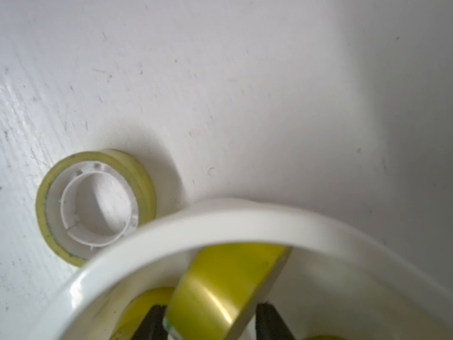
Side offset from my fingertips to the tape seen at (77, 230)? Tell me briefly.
Should be 5.6 centimeters left.

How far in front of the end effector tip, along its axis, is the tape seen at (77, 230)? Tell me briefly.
About 2.1 centimeters.

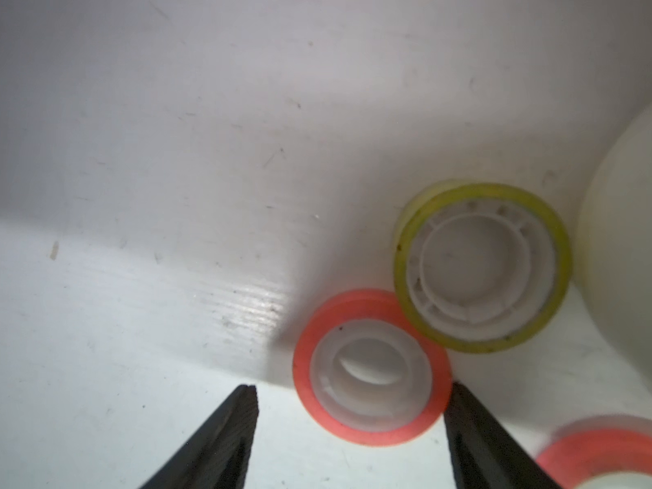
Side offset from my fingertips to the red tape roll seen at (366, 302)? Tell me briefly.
Should be 0.5 centimeters right.

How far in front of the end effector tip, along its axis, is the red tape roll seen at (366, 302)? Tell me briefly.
About 0.7 centimeters.

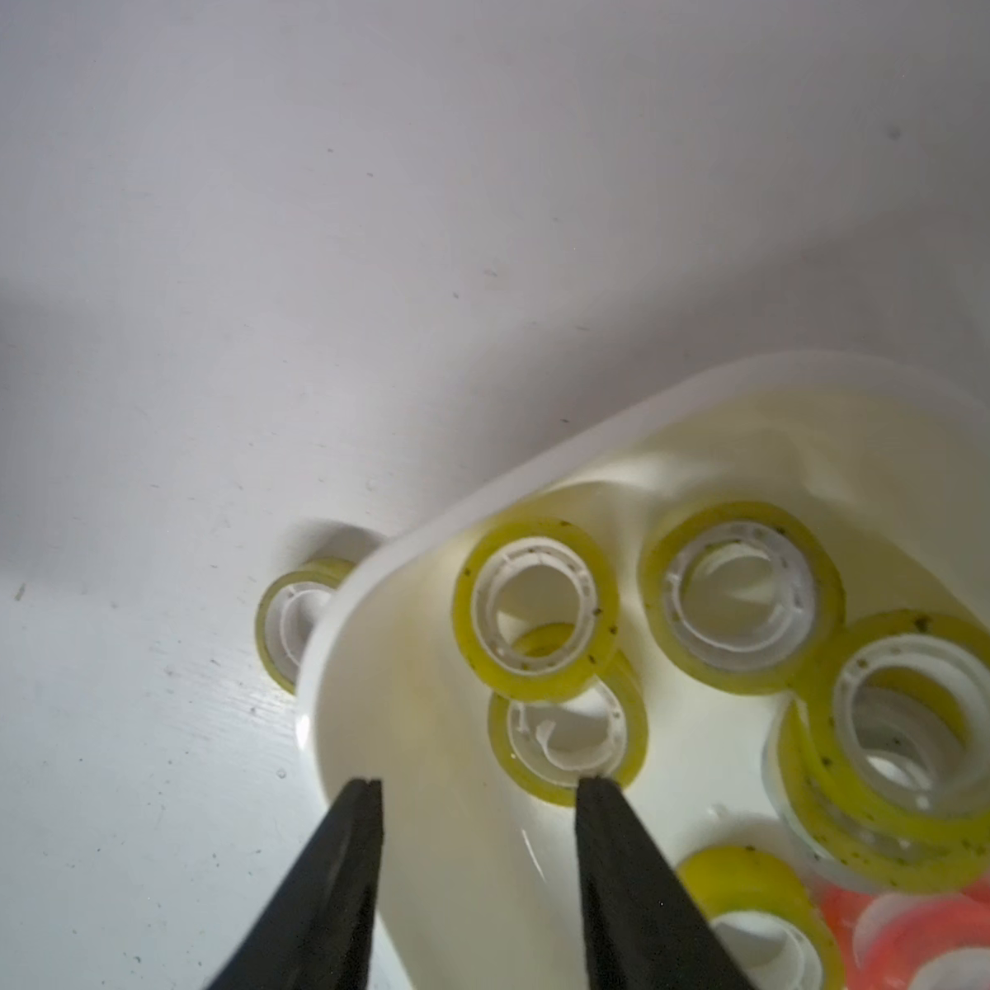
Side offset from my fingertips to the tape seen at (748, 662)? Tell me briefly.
Should be 6.9 centimeters right.

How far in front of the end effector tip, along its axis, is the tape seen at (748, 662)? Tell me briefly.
About 4.6 centimeters.

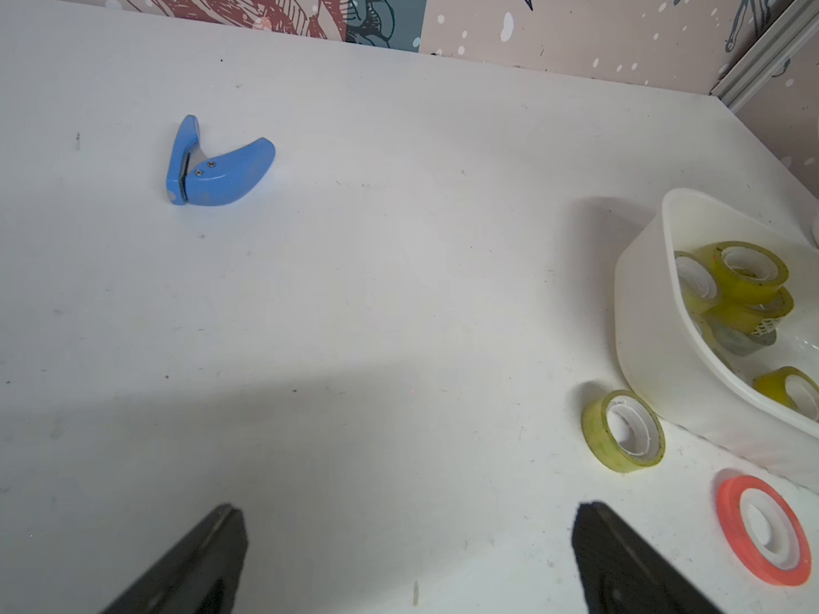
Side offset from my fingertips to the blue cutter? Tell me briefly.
Should be 11.6 centimeters left.

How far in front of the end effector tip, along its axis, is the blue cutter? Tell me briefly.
About 16.4 centimeters.

